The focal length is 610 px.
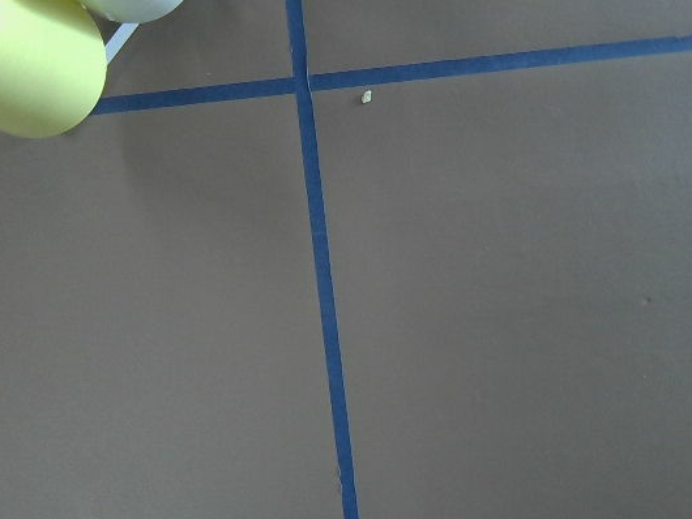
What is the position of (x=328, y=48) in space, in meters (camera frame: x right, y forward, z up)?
(-0.011, 0.375, 0.129)

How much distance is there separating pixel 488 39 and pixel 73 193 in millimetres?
275

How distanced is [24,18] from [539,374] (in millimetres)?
338

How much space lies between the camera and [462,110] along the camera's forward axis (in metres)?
0.376

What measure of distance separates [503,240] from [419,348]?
0.288ft

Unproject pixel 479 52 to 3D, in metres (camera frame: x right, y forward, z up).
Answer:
(0.082, 0.373, 0.127)

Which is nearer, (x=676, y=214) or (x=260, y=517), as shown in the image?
(x=676, y=214)

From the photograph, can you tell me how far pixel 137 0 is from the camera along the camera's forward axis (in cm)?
27.5

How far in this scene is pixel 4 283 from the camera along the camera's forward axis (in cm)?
39.3

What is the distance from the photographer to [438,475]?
1.310ft

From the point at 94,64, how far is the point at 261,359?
0.651 feet

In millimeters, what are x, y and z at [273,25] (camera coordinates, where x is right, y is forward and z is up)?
(-44, 374, 142)

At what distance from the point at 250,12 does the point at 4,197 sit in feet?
0.631

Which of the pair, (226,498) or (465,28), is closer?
(465,28)

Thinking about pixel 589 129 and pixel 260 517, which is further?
pixel 260 517

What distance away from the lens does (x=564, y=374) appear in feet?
1.281

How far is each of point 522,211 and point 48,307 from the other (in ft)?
1.012

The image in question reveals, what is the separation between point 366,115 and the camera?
1.241 feet

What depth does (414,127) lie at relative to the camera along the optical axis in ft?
1.240

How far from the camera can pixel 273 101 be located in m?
0.379

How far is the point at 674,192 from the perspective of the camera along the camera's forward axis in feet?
1.239
